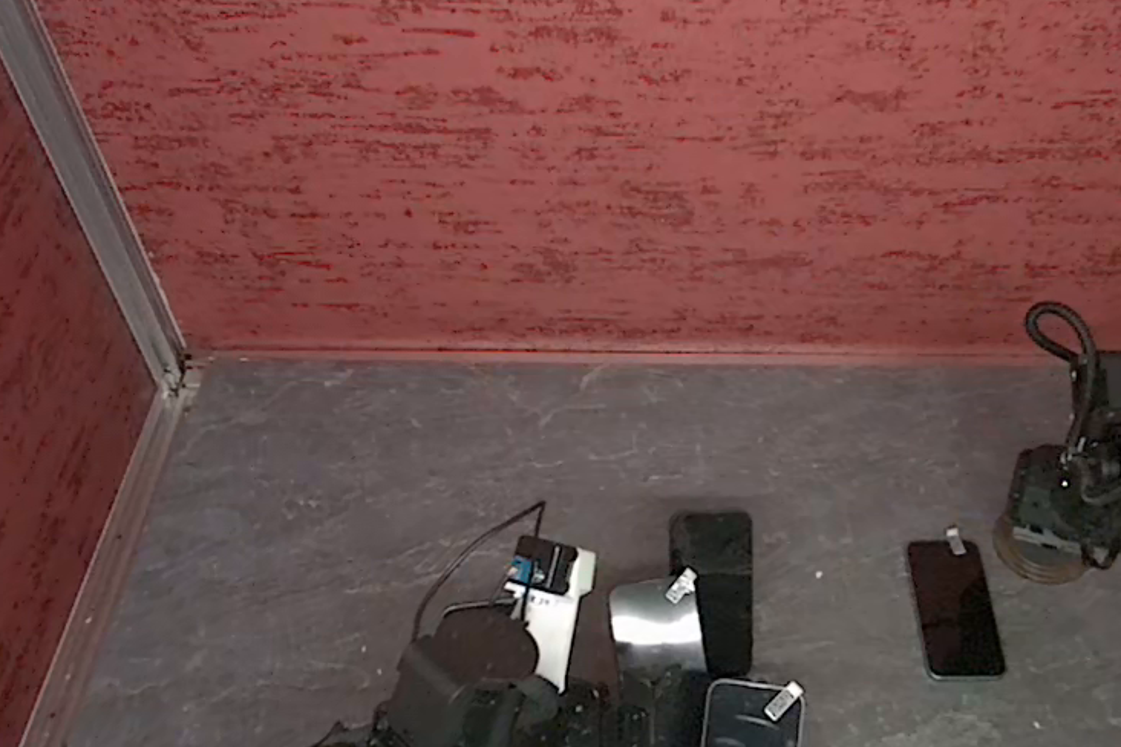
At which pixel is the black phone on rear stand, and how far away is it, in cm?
(722, 547), 93.8 cm
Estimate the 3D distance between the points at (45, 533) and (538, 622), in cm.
60.3
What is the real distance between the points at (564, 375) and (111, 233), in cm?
47.7
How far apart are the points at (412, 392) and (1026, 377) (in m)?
0.680
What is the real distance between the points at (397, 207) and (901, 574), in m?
0.613
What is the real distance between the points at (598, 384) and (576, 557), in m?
0.550
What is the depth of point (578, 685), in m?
0.676
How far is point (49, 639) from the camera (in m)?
1.047
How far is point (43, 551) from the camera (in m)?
1.027
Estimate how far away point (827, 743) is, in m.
0.950
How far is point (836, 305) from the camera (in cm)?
120.7
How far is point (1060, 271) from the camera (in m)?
1.175
